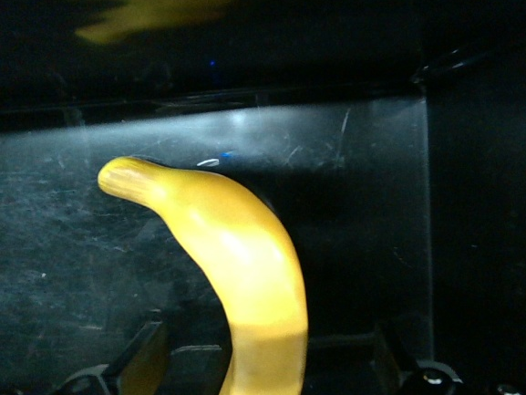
Aligning the TCP with the banana near (233, 265) requires a shift to the left.
In my own camera frame, to point at the banana near (233, 265) I have to go up.
